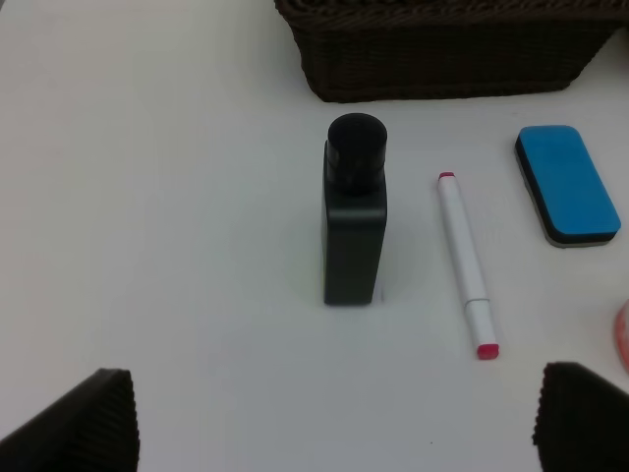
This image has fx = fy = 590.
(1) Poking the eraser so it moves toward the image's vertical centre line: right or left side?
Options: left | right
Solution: right
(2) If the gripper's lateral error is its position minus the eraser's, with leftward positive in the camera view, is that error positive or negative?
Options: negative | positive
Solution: positive
